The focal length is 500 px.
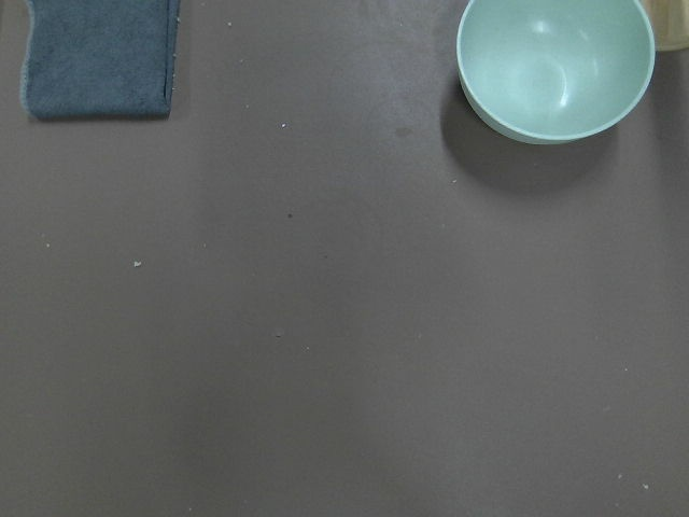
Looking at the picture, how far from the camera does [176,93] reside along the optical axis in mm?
411

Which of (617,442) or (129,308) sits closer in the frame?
(617,442)

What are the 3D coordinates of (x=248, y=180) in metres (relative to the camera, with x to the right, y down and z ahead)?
(-0.078, -0.061, 0.398)

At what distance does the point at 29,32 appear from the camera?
0.42 m

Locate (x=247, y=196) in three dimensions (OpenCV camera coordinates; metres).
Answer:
(-0.079, -0.048, 0.397)

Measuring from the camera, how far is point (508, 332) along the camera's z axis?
371mm

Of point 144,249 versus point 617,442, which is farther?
point 144,249

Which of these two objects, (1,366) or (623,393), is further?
(1,366)

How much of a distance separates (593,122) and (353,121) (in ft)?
0.57

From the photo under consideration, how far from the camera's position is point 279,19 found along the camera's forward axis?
413 millimetres

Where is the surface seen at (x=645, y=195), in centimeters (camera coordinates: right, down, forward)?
(22.7, -4.7, 37.6)

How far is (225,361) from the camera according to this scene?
38.2cm

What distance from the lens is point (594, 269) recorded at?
372 mm

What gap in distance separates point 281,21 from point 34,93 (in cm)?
21.0

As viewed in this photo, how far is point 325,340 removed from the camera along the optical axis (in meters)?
0.38

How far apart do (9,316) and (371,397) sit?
0.30 meters

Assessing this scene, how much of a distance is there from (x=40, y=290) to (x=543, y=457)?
0.41 metres

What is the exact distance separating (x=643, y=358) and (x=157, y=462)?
36.8cm

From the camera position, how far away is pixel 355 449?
367 millimetres

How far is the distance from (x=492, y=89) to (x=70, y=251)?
35.6 cm

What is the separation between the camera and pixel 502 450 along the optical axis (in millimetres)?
361
